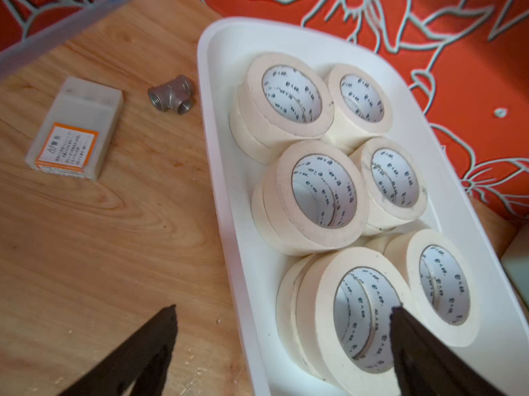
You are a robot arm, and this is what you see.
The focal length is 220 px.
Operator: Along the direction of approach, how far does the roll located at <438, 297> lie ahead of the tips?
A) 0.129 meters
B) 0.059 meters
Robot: A)
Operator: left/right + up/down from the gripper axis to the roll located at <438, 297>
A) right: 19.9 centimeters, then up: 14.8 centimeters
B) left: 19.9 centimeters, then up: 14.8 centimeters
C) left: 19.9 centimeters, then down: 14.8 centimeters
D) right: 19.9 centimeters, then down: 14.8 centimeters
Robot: D)
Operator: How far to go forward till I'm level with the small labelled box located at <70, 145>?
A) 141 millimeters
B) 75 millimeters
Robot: A)
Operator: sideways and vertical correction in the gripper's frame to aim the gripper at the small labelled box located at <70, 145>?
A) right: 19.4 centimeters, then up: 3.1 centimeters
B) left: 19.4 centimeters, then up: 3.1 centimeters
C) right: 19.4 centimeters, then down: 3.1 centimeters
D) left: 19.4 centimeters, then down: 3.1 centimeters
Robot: B)
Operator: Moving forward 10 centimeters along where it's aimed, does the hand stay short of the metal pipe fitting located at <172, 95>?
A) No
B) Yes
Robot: B)
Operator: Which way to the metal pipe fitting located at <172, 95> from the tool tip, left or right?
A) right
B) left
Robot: B)
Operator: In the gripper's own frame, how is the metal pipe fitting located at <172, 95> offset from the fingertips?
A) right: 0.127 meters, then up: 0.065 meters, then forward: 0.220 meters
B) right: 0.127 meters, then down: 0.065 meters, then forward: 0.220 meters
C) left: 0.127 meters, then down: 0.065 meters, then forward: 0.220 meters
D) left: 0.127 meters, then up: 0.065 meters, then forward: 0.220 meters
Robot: D)
